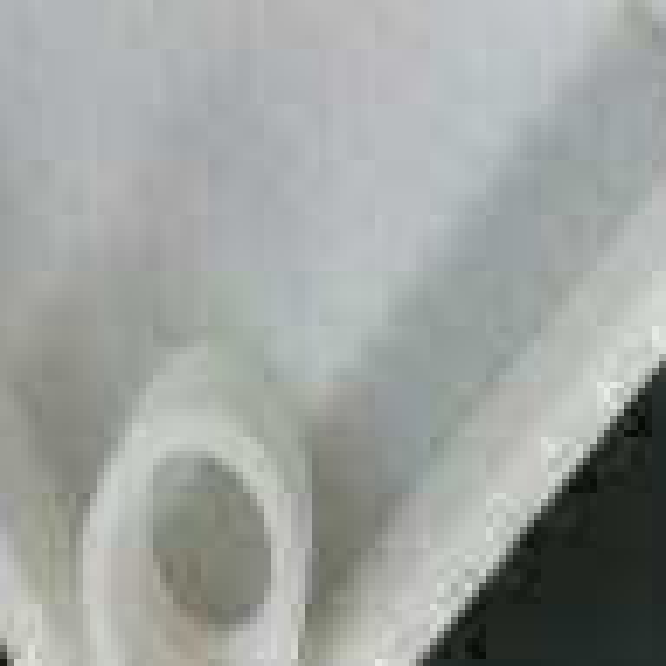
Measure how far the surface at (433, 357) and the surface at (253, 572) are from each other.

around 3.9 cm

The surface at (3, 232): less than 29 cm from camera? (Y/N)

Y

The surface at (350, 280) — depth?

around 18.8 cm

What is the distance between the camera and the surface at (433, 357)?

around 18.9 cm

